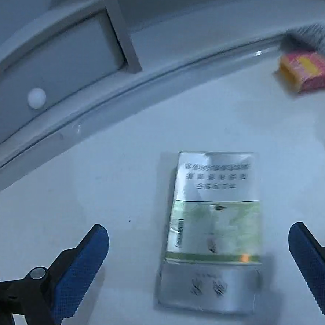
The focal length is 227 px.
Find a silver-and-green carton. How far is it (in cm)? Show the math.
Position in the image: (212, 232)
Edges: (166, 227), (262, 235)
Size in pixels = sqrt((262 - 166)**2 + (235 - 227)**2) = 96 px
Actual size ~ 5.5 cm
Depth = focal length * actual size / size in pixels = 227 * 5.5 / 96 = 13.0 cm
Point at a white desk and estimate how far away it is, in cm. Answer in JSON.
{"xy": [107, 159], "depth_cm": 17.7}
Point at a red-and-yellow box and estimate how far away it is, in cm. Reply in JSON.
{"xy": [309, 71], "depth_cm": 17.6}
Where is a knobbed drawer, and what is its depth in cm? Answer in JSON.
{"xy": [48, 86], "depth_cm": 20.6}
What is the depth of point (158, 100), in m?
0.20
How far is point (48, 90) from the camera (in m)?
0.21
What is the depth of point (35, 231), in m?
0.15
